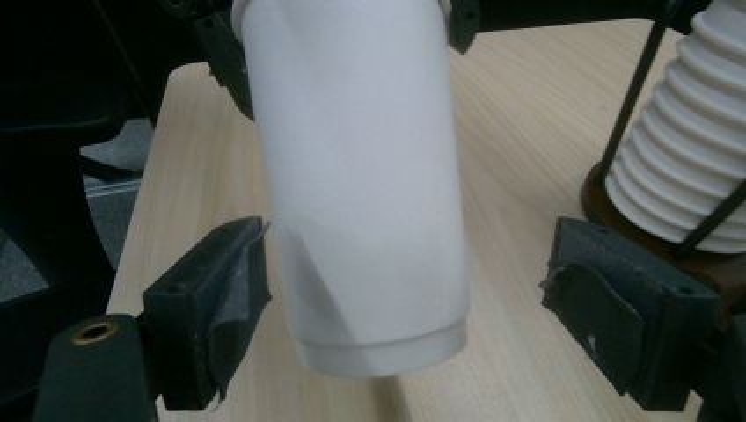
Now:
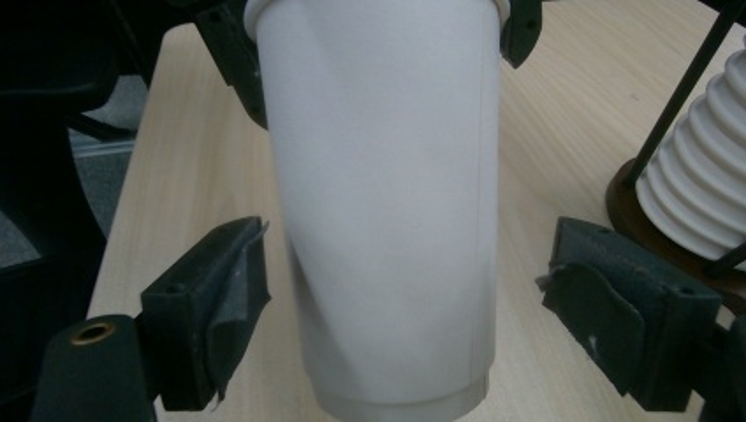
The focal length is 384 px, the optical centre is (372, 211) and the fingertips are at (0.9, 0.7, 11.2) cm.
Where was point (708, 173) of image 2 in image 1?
[664, 164]
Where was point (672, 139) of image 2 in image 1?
[631, 138]
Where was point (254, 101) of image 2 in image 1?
[242, 95]
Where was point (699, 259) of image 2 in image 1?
[665, 243]
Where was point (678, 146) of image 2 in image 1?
[636, 144]
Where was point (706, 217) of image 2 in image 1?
[668, 204]
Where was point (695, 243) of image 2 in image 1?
[661, 228]
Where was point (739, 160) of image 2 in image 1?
[689, 150]
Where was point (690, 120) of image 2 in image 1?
[643, 119]
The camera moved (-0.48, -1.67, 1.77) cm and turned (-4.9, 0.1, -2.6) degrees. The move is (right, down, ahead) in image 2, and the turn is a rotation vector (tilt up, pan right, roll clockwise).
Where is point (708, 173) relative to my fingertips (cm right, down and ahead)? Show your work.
In image 1: (664, 164)
Lens distortion: small
Corrected for the turn = (664, 164) rotated by (4.9, -0.1, 2.6) degrees = (669, 144)
Shift in x = 669 − 708 = -39 px
Pixels from centre = 669 − 372 = 297 px
Depth = (focal length × move right − pixels from centre × move ahead) / shift = (384 × (-0.48) − 297 × 1.77) / (-39) = (-184.32 − 525.69) / (-39) = -710.01 / (-39) = 18.2 cm
Right of the camera ≈ 16.1 cm
Down from the camera ≈ -1.8 cm
From the fingertips = (right, down, depth) − fingertips = (16.1, -1.8, 18.2) − (0.9, 0.7, 11.2) = (15.2, -2.5, 7.0) cm
Would the fingertips close on that exact spot? no
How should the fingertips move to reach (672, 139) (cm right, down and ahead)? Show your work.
In image 1: (631, 138)
Lens distortion: small
Corrected for the turn = (631, 138) rotated by (4.9, -0.1, 2.6) degrees = (639, 116)
Shift in x = 639 − 672 = -33 px
Pixels from centre = 639 − 372 = 267 px
Depth = (focal length × move right − pixels from centre × move ahead) / shift = (384 × (-0.48) − 267 × 1.77) / (-33) = (-184.32 − 472.59) / (-33) = -656.91 / (-33) = 19.9 cm
Right of the camera ≈ 15.8 cm
Down from the camera ≈ -3.7 cm
From the fingertips = (right, down, depth) − fingertips = (15.8, -3.7, 19.9) − (0.9, 0.7, 11.2) = (14.9, -4.4, 8.7) cm
Would the fingertips close on that exact spot? no
